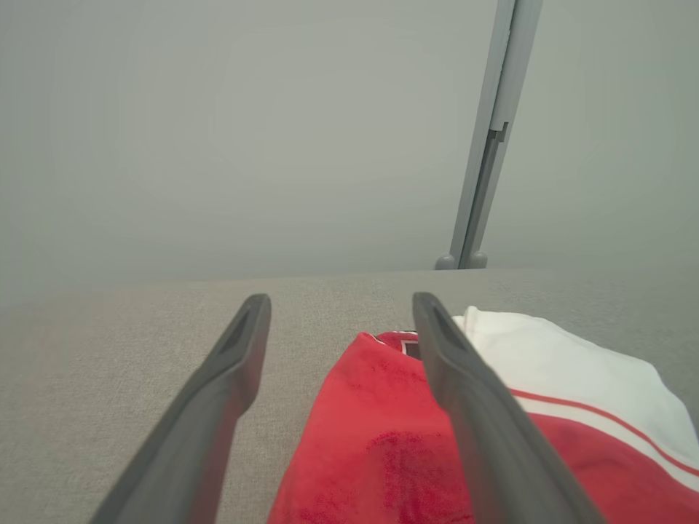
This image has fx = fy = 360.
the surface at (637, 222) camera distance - 0.793 meters.
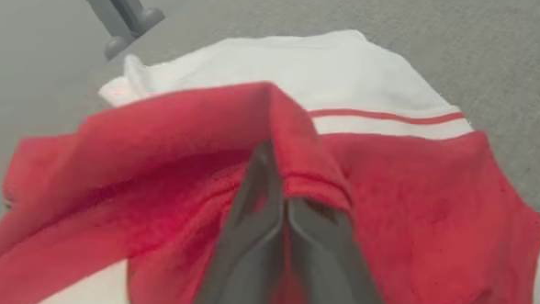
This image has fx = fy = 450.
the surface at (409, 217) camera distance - 0.154 meters.
